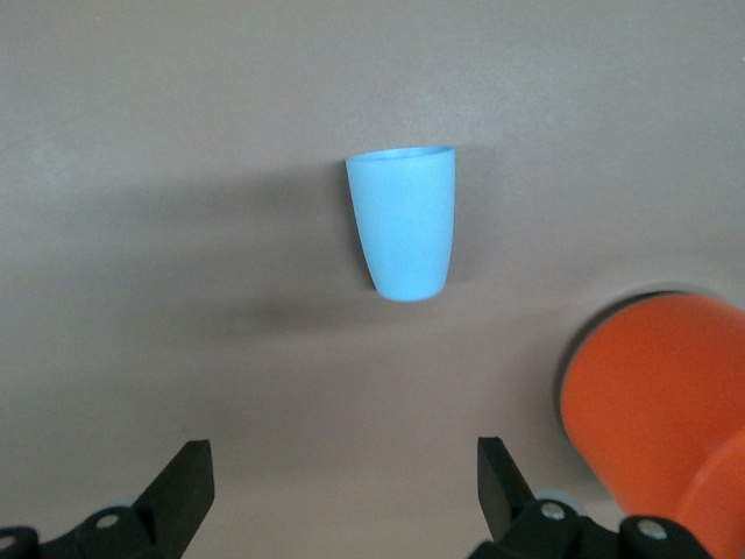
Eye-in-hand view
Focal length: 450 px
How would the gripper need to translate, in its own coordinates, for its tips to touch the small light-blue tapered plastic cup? right 0.030 meters, then up 0.104 meters, then forward 0.150 meters
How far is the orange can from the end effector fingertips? 0.233 meters
